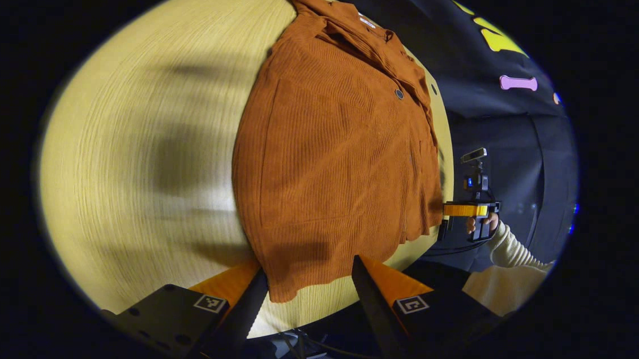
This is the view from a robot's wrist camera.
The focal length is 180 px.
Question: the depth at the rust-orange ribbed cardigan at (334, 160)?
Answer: 16.6cm

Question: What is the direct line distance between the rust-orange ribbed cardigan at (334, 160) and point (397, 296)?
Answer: 13.4cm

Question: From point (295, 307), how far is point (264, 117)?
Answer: 21.7cm

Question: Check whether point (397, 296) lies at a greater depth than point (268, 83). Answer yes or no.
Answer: No

